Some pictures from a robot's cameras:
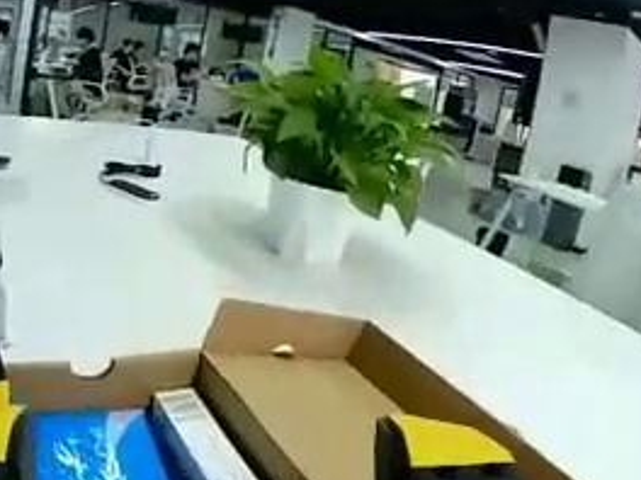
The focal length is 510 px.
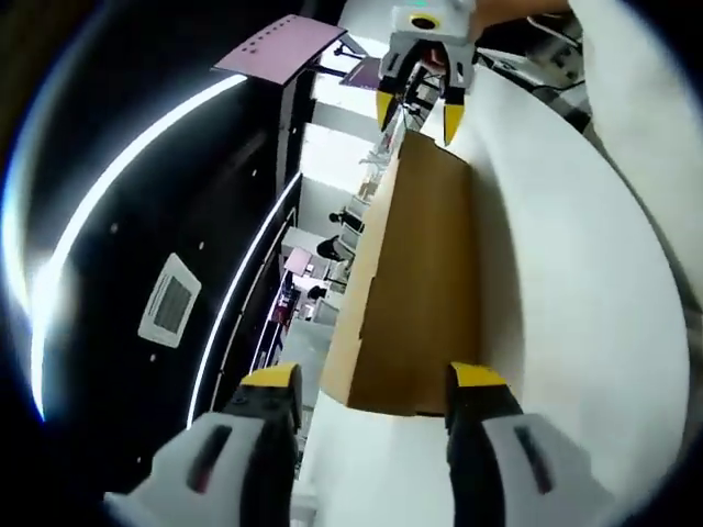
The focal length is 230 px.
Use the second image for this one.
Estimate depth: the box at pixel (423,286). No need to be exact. 16 centimeters.
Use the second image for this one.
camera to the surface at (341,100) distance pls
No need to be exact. 392 centimeters.
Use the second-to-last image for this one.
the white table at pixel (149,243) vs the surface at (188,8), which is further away The surface at (188,8).
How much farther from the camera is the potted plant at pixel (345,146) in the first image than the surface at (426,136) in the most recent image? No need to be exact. 47 centimeters.
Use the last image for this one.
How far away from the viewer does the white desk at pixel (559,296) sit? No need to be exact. 10 centimeters.
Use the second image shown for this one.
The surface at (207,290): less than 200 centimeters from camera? Nope.
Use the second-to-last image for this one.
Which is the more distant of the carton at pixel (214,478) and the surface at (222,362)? The surface at (222,362).
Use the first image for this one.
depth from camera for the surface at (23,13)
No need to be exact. 179 centimeters.
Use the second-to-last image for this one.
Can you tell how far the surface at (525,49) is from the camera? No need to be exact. 516 centimeters.
